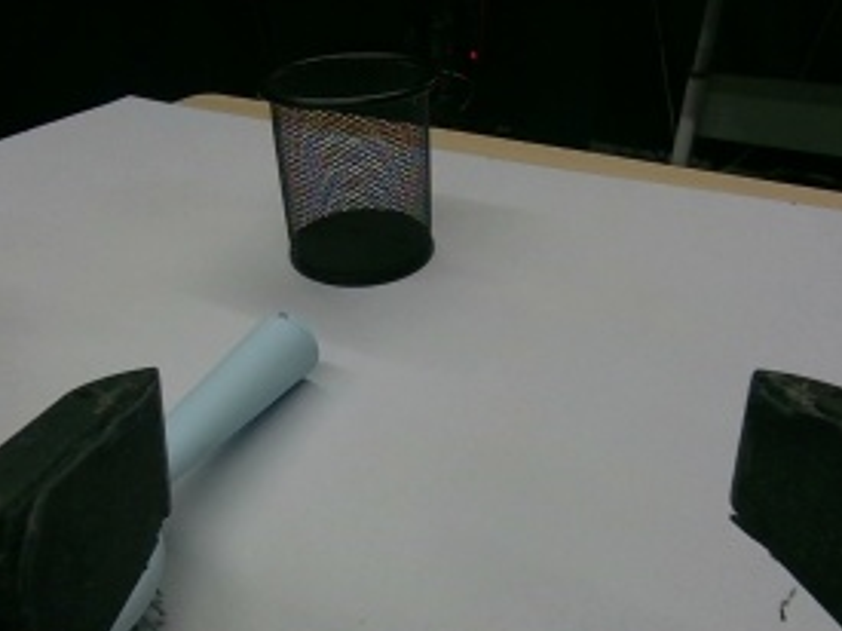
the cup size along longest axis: 4.9 in
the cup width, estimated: 3.0 in
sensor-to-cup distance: 12.6 in
